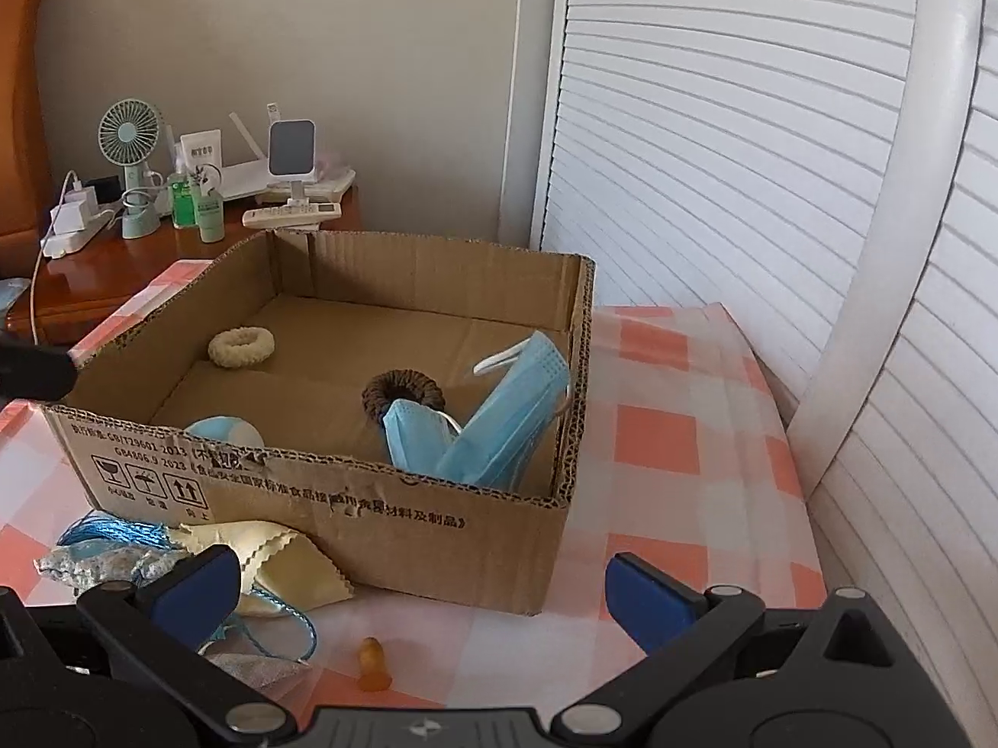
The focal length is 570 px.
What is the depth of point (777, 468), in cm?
31.9
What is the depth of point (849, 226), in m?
0.314
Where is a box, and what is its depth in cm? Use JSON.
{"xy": [352, 306], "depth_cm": 44.2}
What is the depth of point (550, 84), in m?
0.838
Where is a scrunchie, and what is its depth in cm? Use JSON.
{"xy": [395, 379], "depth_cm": 32.9}
